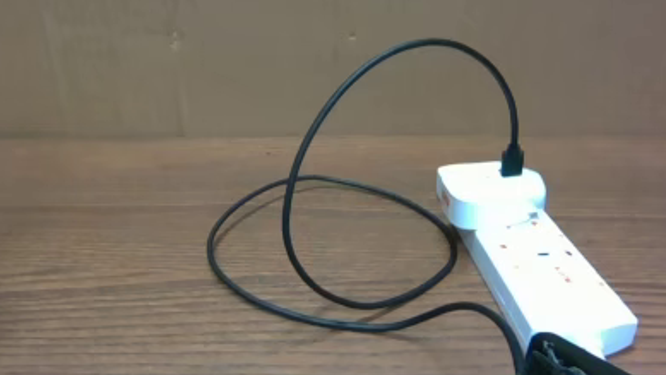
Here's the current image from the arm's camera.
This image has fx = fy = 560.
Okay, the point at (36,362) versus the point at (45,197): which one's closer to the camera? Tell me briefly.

The point at (36,362) is closer.

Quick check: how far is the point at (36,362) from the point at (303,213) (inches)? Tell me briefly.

roughly 9.4 inches

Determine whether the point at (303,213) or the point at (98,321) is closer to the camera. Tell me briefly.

The point at (98,321) is nearer.

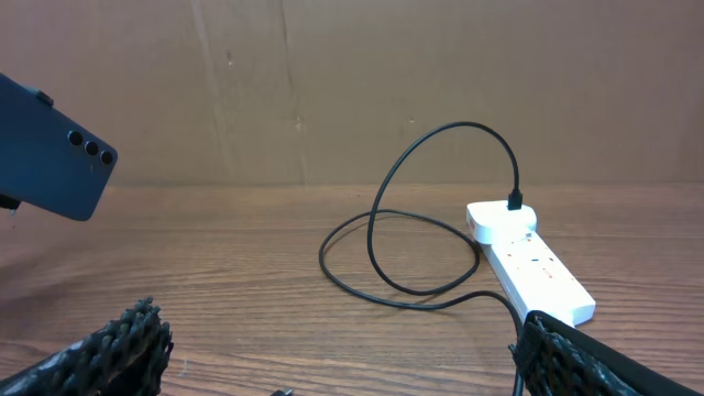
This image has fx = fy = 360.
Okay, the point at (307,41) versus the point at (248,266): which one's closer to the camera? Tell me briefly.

The point at (248,266) is closer.

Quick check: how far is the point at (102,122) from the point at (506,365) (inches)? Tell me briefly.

roughly 29.5 inches

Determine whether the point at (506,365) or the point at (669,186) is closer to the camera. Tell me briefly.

The point at (506,365) is nearer.

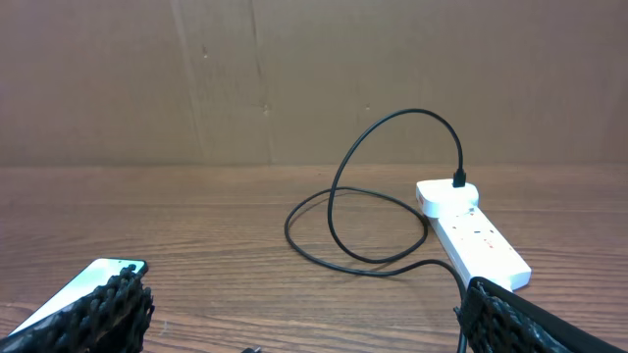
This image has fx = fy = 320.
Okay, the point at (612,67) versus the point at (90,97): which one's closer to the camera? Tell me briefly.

The point at (612,67) is closer.

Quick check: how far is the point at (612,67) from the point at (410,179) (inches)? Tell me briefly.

roughly 13.9 inches

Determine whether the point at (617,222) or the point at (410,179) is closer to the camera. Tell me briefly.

The point at (617,222) is nearer.

